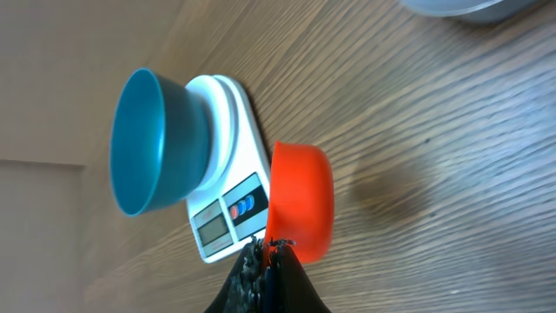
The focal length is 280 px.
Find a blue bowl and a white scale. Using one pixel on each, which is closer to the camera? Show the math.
Blue bowl: at (178, 146), depth: about 27.5 cm
White scale: at (227, 201), depth: about 32.1 cm
Comparison: 27.5 < 32.1
Answer: blue bowl
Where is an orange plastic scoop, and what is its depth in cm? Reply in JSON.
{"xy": [300, 222], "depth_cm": 12.4}
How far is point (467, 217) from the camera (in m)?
0.18
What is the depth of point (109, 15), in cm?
48.4
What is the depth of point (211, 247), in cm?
34.4
